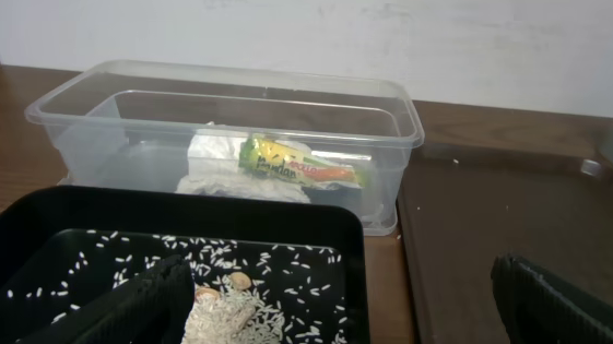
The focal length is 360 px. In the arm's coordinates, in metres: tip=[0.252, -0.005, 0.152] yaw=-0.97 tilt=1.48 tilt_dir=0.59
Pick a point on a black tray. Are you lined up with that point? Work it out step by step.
Black tray: at (38, 235)
Going straight down, the gripper lands: below the picture
Error right in the picture ≈ -0.226 m
Error up in the picture ≈ 0.141 m
Picture right, in the arm's axes = (cos(yaw), sin(yaw)) = (cos(-0.97), sin(-0.97)) = (0.565, -0.825)
Picture up, in the arm's axes = (-sin(yaw), cos(yaw)) = (0.825, 0.565)
Move = error right × picture right + error up × picture up = -0.226 × (0.565, -0.825) + 0.141 × (0.825, 0.565) = (-0.011, 0.266) m
Goal = tip + move = (0.252, -0.005) + (-0.011, 0.266) = (0.241, 0.261) m
Length of the move = √((-0.011)² + 0.266²) = 0.266 m
Lined up (within 0.02 m)? 0.266 ≥ 0.02, so no
